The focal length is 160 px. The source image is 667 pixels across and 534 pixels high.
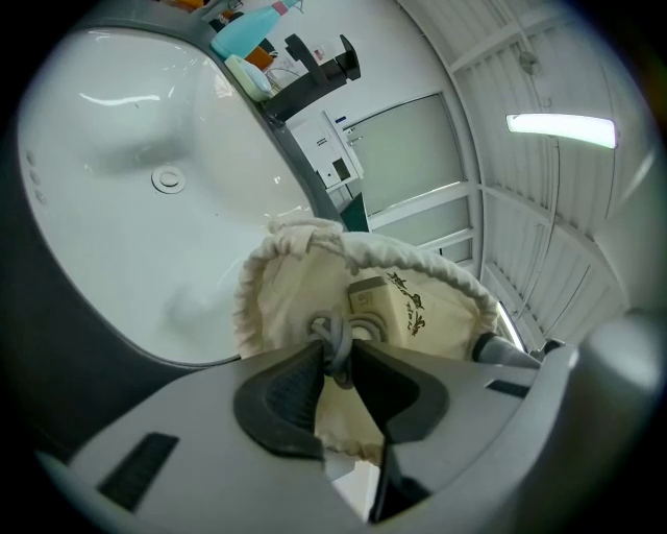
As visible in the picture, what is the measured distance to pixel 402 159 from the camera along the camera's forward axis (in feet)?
6.907

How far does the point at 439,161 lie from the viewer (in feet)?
6.579

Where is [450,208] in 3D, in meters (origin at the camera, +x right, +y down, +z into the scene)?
(2.170, -1.078, 2.417)

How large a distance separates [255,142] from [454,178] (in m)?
3.230

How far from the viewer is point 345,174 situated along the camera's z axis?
190.8 centimetres

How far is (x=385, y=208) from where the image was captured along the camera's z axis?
105.07 inches

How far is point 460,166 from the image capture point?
197.1 cm

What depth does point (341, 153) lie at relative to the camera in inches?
68.61

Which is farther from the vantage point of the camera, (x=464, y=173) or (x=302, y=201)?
(x=464, y=173)

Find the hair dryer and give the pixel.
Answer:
[394,308]

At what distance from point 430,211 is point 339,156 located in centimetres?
190.9

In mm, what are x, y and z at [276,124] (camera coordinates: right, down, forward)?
(-103, -259, 221)

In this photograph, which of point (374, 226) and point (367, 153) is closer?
point (367, 153)

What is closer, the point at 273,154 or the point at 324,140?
the point at 273,154

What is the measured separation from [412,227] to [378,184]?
1050 millimetres

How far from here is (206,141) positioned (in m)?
0.128

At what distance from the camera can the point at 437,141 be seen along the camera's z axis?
1824 millimetres

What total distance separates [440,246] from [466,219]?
29.92 inches
